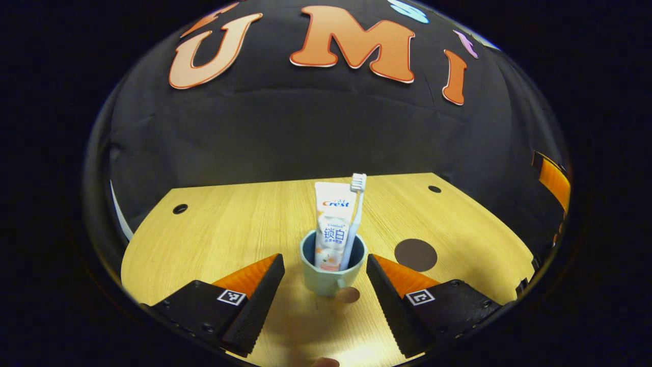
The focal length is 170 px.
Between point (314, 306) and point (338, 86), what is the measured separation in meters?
0.567

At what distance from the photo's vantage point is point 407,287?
7.9 cm

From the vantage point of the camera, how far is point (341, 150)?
510 mm

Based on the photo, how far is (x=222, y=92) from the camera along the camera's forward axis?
0.314m

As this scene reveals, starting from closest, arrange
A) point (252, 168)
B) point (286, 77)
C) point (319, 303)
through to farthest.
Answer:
point (319, 303) → point (286, 77) → point (252, 168)

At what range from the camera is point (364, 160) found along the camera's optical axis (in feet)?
1.796

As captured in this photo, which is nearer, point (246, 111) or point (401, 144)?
point (246, 111)

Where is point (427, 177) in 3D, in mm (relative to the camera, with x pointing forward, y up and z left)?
(622, 50, -448)

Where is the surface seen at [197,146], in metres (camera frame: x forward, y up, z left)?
(0.380, 0.146, 0.402)

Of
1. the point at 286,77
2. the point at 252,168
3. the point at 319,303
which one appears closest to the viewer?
the point at 319,303

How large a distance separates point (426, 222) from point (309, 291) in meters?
0.345

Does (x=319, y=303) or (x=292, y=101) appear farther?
(x=292, y=101)

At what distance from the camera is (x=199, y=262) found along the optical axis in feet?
0.736

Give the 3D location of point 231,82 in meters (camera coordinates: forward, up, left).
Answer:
(0.303, 0.329, 0.262)

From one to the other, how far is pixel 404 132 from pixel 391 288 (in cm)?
56.2

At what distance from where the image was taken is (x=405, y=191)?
510mm

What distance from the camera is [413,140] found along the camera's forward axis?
52.9 cm

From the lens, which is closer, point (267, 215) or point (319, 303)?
point (319, 303)

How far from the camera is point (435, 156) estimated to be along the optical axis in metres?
0.601

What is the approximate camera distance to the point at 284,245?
11.99 inches

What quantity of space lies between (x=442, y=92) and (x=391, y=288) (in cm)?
71.7

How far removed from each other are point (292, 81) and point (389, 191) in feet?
1.565

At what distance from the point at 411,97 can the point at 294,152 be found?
1.481 ft
